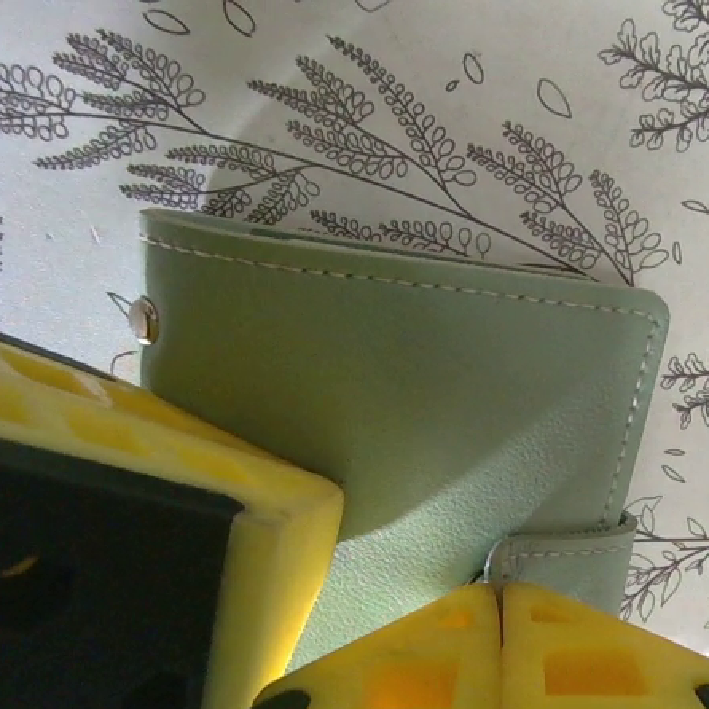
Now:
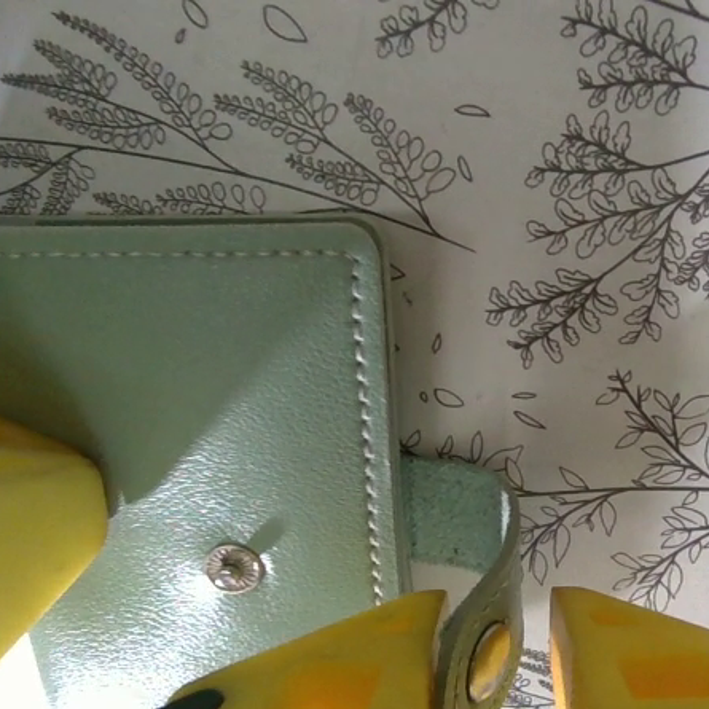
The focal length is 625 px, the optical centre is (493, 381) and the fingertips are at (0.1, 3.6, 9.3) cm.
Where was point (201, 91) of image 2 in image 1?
[457, 138]
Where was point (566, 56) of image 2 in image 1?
out of view
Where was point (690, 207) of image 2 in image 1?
out of view
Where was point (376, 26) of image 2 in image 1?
[635, 119]
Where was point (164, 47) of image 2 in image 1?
[433, 91]
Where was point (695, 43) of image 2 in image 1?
out of view
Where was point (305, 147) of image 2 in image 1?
[542, 207]
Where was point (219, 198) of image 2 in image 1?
[444, 237]
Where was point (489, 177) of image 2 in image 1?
[695, 263]
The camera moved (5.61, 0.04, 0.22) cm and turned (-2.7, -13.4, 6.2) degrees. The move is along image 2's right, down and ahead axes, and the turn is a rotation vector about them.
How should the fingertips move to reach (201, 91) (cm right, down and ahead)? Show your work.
In image 1: (457, 138)
Lens distortion: small
With the camera's turn undone = (457, 138) rotated by (2.7, 13.4, -6.2) degrees = (576, 98)
Disparity in x = 576 - 201 = 375 px
Pixels from centre = 576 - 493 = 83 px
Depth = (focal length * move right - pixels from centre * move ahead) / disparity = (625 * 5.61 - 83 * 0.22) / 375 = (3506.25 - 18.26) / 375 = 3487.99 / 375 = 9.3 cm
Right of the camera = (x - centre x) * depth / focal length = (201 - 493) * 9.3 / 625 = -4.3 cm
Down from the camera = (y - centre y) * depth / focal length = (91 - 381) * 9.3 / 625 = -4.3 cm
Offset = (right, down, depth) - fingertips = (-4.3, -4.3, 9.3) - (0.1, 3.6, 9.3) = (-4.4, -7.9, 0.0) cm
Would closing now pinch that exact spot? no
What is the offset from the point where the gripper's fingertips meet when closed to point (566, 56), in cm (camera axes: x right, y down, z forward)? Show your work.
In image 1: out of view, so can't triangulate
Depth by eye ~ 8.6 cm
Right of the camera = (x - centre x) * depth / focal length = (566 - 493) * 8.6 / 625 = 1.0 cm
Down from the camera = (y - centre y) * depth / focal length = (56 - 381) * 8.6 / 625 = -4.5 cm
Offset = (right, down, depth) - fingertips = (1.0, -4.5, 8.6) - (0.1, 3.6, 9.3) = (0.9, -8.1, -0.7) cm
Would closing now pinch that exact spot? no
